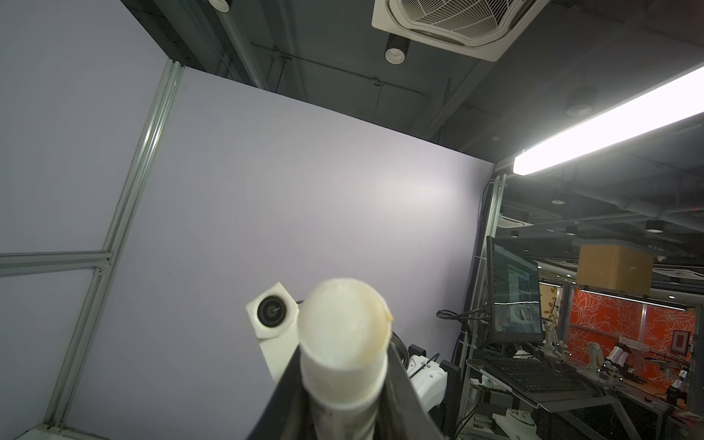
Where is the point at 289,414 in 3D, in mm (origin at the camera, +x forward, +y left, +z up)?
(64, 15, -48)

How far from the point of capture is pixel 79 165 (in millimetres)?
563

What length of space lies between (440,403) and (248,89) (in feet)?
2.88

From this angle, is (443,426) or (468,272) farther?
(468,272)

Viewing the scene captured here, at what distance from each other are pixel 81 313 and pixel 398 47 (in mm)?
2208

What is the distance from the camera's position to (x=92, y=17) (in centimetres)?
51.8

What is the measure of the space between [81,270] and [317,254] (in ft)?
1.97

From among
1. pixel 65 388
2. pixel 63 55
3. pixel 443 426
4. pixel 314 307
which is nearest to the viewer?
pixel 314 307

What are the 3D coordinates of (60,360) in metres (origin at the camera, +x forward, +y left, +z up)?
(0.635, 0.737, -0.347)

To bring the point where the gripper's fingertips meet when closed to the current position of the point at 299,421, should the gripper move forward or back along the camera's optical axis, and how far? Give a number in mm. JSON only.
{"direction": "back", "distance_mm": 29}

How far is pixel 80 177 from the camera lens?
572 mm

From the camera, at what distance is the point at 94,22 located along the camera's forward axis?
0.52 m

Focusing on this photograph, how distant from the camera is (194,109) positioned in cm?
74.7

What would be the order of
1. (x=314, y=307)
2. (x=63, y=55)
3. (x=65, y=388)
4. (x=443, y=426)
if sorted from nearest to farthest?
(x=314, y=307), (x=443, y=426), (x=63, y=55), (x=65, y=388)

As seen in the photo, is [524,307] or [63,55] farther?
[524,307]

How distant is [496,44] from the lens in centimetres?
167.6

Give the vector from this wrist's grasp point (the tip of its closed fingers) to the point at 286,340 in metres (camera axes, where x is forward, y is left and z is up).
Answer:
(0.099, 0.047, -0.041)

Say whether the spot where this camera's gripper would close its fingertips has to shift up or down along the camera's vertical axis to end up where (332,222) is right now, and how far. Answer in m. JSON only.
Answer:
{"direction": "up", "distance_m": 0.034}

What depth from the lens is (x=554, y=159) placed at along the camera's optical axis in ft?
1.82

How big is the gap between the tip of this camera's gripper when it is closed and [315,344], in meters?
0.04

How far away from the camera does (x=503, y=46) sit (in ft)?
5.51

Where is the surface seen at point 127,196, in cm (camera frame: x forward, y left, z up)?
(69.5, 61.5, 5.3)

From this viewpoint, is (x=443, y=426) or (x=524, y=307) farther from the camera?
(x=524, y=307)

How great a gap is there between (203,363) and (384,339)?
0.81 metres

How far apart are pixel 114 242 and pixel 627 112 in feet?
3.86

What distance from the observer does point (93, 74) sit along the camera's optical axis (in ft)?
1.79

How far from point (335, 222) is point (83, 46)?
26.06 inches
